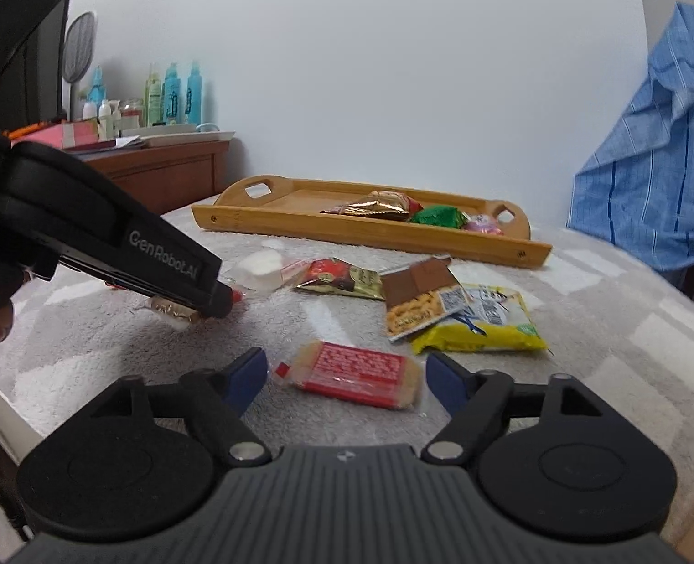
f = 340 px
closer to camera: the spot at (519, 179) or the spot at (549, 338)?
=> The spot at (549, 338) is closer.
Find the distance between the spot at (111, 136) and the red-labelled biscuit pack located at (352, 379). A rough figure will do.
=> About 723 mm, straight-line.
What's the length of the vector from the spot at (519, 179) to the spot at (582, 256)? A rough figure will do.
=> It comes to 368 mm.
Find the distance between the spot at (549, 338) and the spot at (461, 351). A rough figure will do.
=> Around 70 mm, point to point.
